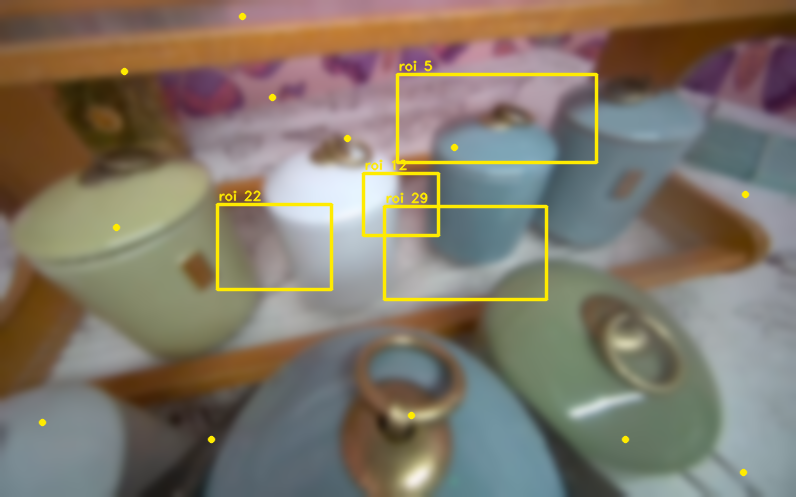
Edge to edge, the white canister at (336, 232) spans 6.6 centimetres.
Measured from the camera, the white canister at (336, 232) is 13.8 centimetres away.
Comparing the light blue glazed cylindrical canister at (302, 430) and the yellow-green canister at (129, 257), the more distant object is the yellow-green canister.
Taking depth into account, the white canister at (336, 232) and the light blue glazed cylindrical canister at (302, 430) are 8.9 centimetres apart.
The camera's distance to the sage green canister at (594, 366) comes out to 8.9 centimetres.
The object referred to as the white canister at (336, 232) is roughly 9.5 centimetres long.
